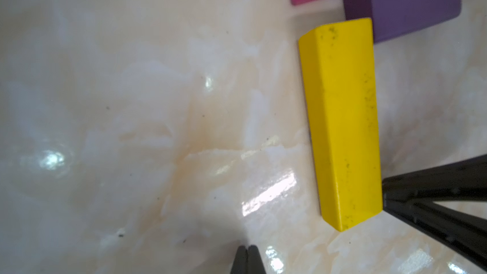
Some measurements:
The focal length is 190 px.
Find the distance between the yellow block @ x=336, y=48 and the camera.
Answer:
Somewhere near 3.2 in.
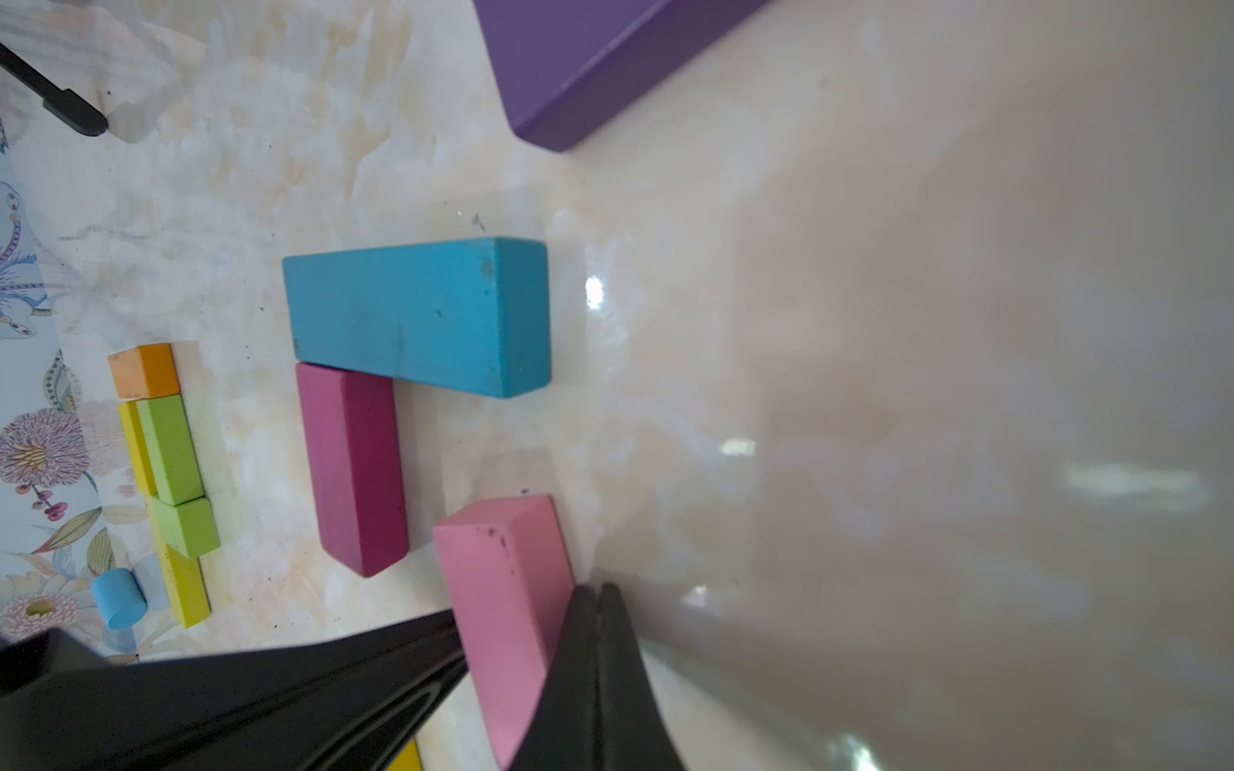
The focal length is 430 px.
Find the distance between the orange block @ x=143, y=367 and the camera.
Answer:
Somewhere near 9.6 in.
